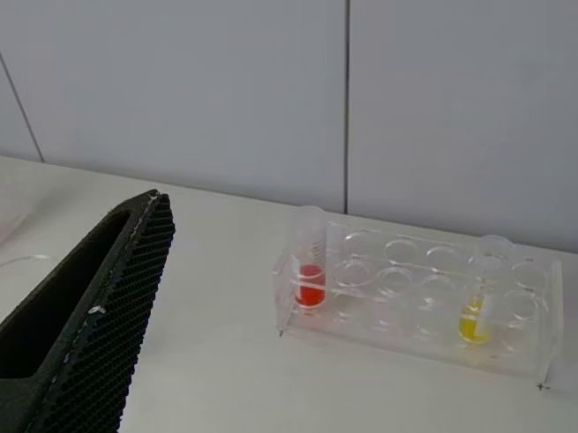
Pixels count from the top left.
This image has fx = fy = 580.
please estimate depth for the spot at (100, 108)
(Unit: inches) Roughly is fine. 27 inches
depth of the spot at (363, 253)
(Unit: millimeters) 584 millimeters
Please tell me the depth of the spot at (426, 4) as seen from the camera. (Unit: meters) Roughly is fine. 0.49 meters
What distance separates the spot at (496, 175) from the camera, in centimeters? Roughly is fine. 57 centimeters
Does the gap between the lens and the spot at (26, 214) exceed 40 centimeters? yep
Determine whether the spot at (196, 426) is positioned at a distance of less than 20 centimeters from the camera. nope
